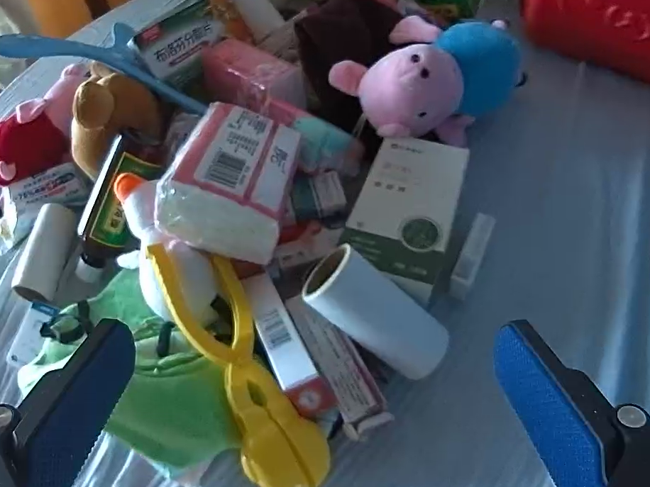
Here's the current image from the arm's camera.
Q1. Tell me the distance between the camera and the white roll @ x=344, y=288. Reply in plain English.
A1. 25.7 centimetres or so.

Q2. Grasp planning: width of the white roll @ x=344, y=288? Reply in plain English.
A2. That'd be about 4.4 centimetres.

